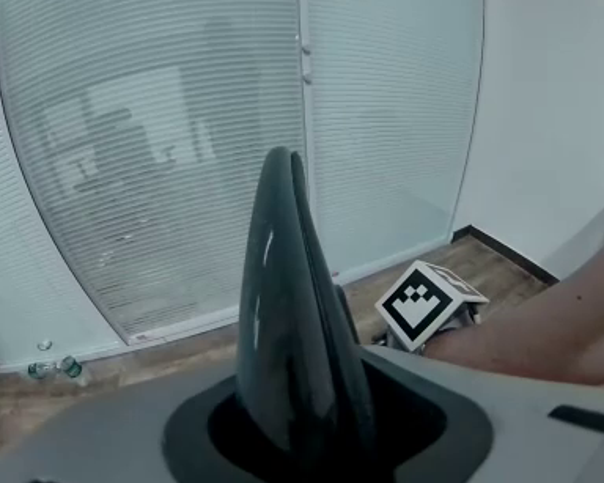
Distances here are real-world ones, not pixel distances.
<question>What is the distance between the spot at (246, 150) and the spot at (500, 125), measured point to point? Roughly is fine.</question>
<answer>Around 159 centimetres, point to point.</answer>
<question>hey which is further back, the spot at (246, 150) or the spot at (500, 125)</question>
<answer>The spot at (500, 125) is further away.</answer>
<question>Which is farther away in this picture, the spot at (414, 331) or the spot at (236, 186)?</question>
<answer>That's the spot at (236, 186).</answer>
<question>distance from camera to the spot at (230, 77)? Roughly is fine.</question>
<answer>76 centimetres or so.</answer>
<question>How far does the spot at (332, 63) lie from the point of view of this shot? Roughly is fine.</question>
<answer>The depth is 82 centimetres.</answer>
<question>Please report the distance between the lens and the spot at (367, 73). Roughly is fine.</question>
<answer>The depth is 88 centimetres.</answer>
<question>How far do you reckon the spot at (332, 63) is from the spot at (230, 77)? Roughly is fine.</question>
<answer>Around 41 centimetres, point to point.</answer>
